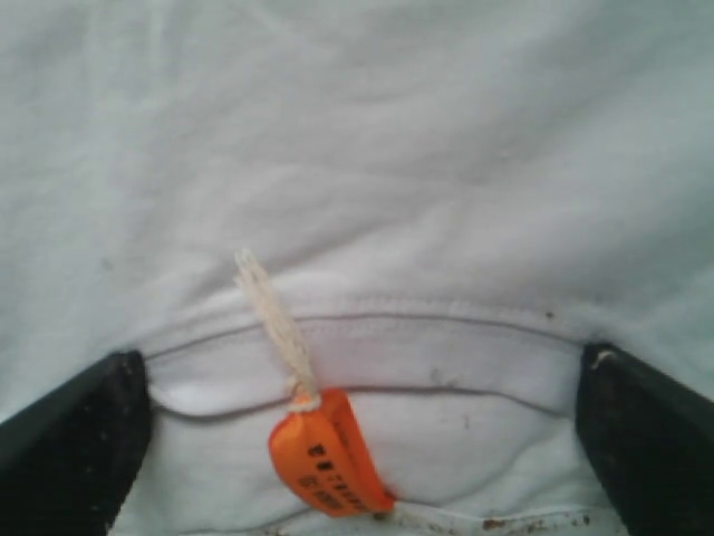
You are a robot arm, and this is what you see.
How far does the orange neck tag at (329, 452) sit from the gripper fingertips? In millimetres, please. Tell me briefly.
My estimate: 21 mm.
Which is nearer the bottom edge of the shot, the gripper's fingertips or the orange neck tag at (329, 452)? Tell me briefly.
The orange neck tag at (329, 452) is closer to the bottom edge than the gripper's fingertips.
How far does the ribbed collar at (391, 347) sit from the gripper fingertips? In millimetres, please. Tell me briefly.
My estimate: 11 mm.
